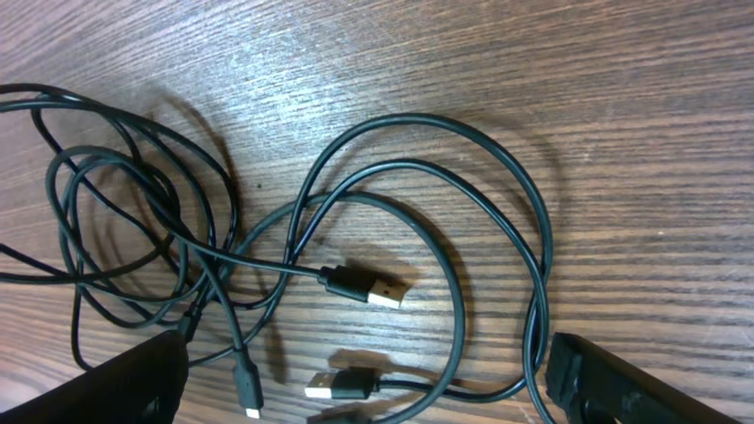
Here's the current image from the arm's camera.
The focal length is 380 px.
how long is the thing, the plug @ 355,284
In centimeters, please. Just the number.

3

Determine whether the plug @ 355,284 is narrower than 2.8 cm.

yes

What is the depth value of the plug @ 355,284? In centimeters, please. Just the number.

15

